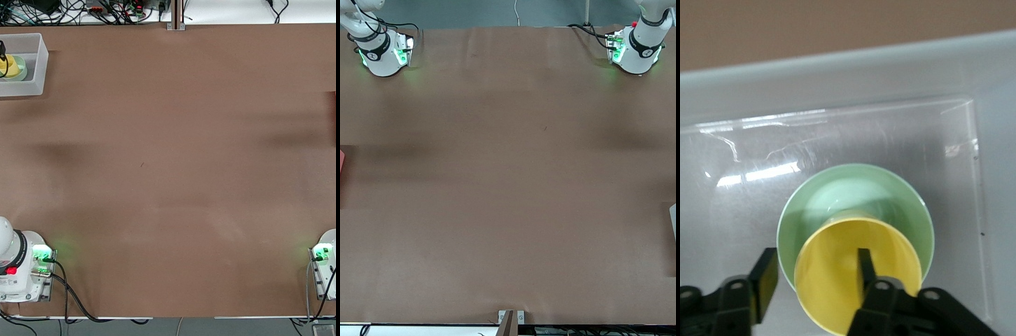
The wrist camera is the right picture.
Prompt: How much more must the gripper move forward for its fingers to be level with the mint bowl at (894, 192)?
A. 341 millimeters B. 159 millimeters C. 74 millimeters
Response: C

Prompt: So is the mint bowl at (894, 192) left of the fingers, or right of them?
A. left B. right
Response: B

